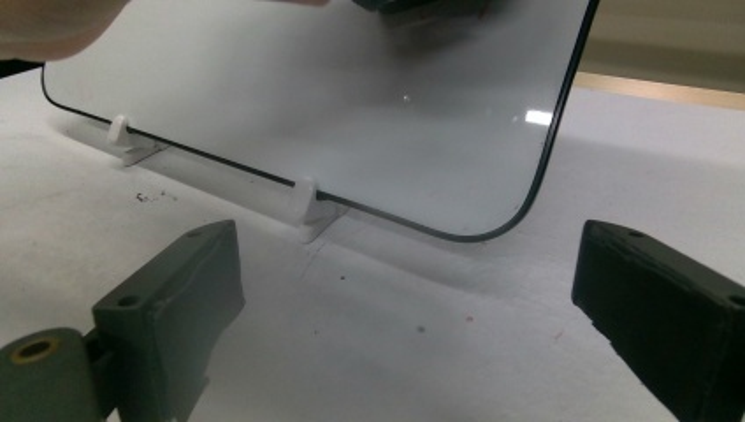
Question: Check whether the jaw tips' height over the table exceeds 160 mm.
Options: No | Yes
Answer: No

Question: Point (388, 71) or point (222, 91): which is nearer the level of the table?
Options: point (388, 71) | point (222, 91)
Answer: point (222, 91)

